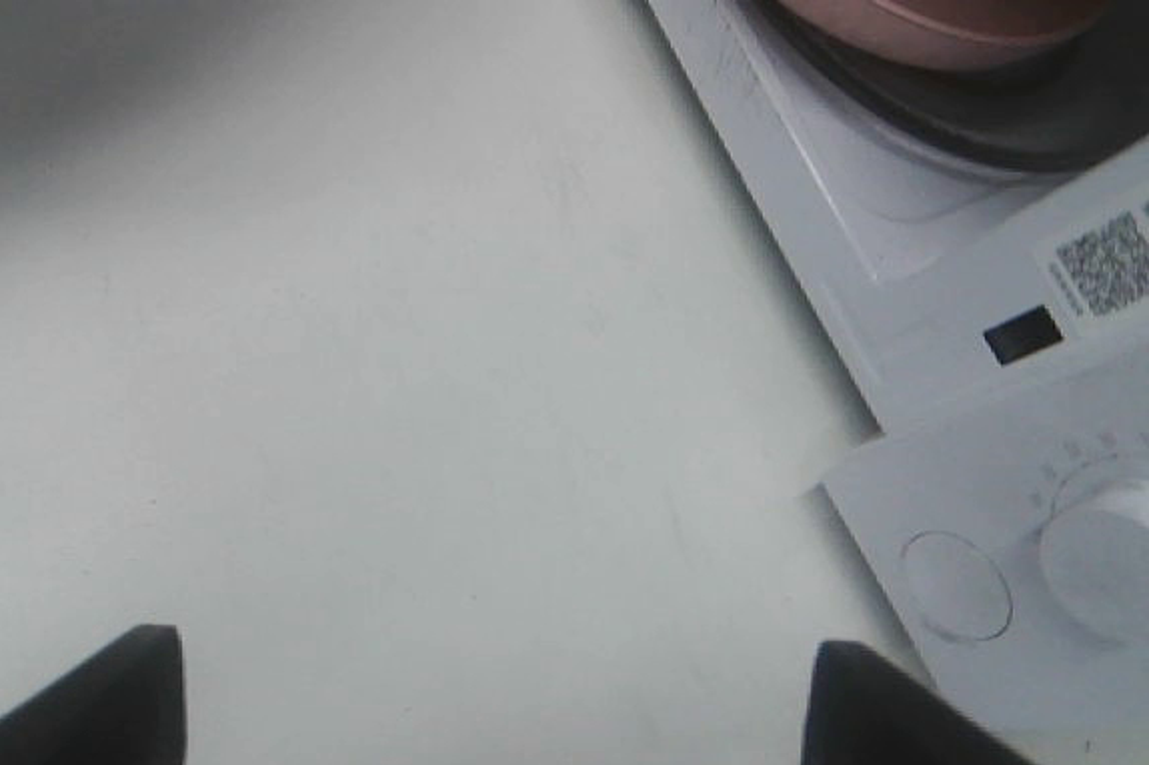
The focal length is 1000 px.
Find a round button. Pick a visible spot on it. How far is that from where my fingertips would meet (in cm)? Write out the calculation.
Where the fingertips would meet: pixel (510, 703), depth ≈ 12.0 cm
Round button: pixel (959, 591), depth ≈ 29.8 cm
Ahead = object depth - fingertip depth = 29.8 - 12.0 = 17.8 cm
Right of the fingertips ≈ 13.3 cm
Down from the fingertips ≈ 1.2 cm
Straight-line distance = √(ahead² + right² + down²) = √(17.8² + 13.3² + 1.2²) = 22.3 cm
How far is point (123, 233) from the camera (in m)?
0.29
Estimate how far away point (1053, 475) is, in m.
0.26
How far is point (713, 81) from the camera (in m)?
0.33
